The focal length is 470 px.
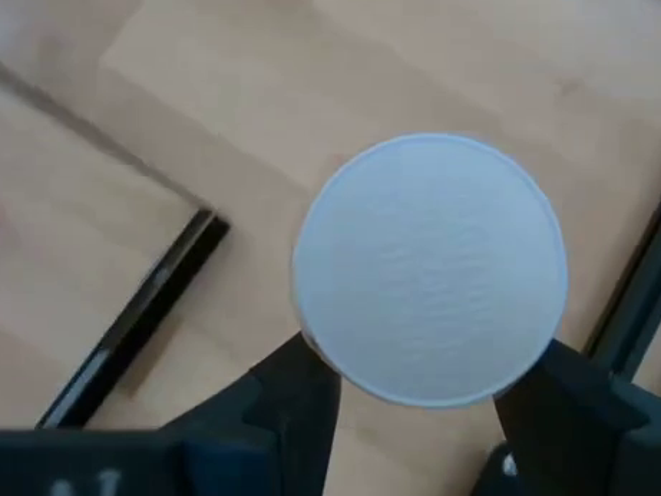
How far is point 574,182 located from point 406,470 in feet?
0.60

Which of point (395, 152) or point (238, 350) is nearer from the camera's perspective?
point (395, 152)

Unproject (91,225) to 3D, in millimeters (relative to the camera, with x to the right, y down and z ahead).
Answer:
(-103, -10, 213)

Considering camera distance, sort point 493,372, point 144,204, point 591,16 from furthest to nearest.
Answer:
point 591,16 → point 144,204 → point 493,372

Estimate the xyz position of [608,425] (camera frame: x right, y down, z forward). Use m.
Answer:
(0.038, 0.024, 0.059)

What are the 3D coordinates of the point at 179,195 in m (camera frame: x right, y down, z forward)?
(-0.067, -0.023, 0.216)

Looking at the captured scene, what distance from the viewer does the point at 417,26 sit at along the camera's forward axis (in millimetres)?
268

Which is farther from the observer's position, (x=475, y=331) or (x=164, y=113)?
(x=164, y=113)

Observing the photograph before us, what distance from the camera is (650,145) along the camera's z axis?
0.25 meters

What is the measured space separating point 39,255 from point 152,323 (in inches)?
2.23

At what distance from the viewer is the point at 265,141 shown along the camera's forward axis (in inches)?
10.33

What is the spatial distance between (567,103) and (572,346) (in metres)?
0.14

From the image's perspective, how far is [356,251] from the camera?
0.247 feet

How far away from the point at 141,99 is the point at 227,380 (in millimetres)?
160

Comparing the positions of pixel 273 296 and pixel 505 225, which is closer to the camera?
pixel 505 225

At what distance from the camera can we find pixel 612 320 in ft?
0.74

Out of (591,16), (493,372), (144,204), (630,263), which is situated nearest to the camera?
(493,372)

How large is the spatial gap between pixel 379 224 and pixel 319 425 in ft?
0.11

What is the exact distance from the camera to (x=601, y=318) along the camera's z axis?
238 millimetres

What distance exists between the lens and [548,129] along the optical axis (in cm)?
25.7

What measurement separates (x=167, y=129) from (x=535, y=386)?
240 mm

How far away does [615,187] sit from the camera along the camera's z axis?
0.25m

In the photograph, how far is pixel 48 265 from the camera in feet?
0.69
